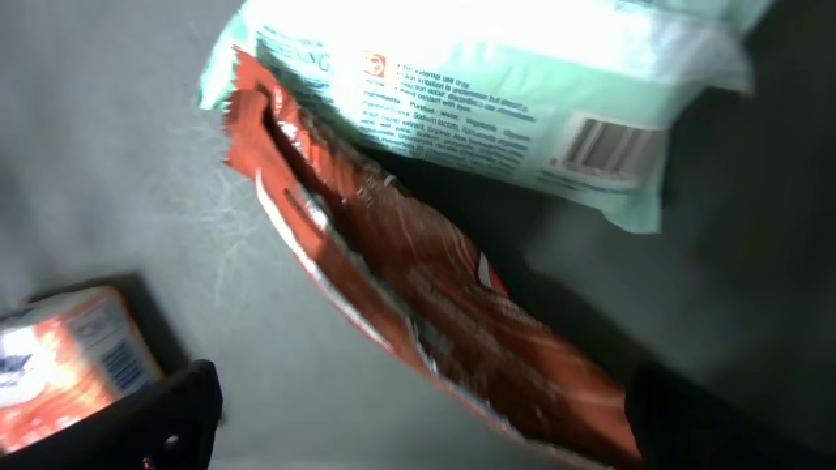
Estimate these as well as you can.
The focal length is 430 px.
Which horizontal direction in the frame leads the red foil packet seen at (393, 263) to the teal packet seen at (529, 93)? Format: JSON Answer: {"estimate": "right"}
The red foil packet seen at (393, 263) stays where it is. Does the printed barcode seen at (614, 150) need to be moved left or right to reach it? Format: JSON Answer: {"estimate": "left"}
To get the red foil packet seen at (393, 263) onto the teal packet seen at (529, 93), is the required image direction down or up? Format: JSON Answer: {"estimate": "up"}
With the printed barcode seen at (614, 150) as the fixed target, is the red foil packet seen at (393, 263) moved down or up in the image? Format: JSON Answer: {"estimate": "up"}
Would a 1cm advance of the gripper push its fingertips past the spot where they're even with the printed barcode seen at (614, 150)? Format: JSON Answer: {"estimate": false}
